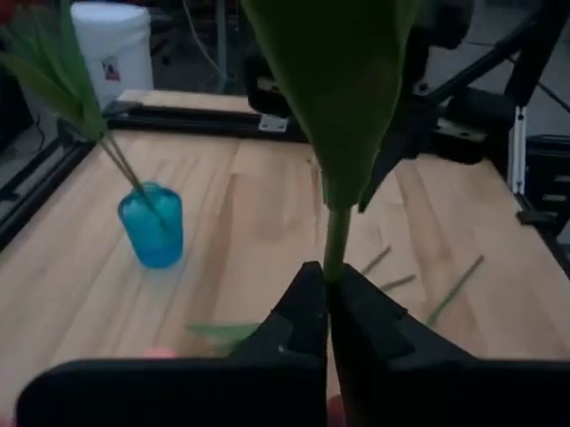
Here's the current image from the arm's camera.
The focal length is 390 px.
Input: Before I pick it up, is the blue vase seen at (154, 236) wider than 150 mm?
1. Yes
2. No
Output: 2
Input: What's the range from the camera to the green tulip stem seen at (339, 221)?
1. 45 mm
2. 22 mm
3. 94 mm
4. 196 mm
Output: 3
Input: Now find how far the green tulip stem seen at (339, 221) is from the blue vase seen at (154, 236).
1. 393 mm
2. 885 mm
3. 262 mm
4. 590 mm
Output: 1
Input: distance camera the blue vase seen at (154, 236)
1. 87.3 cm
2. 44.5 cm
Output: 2
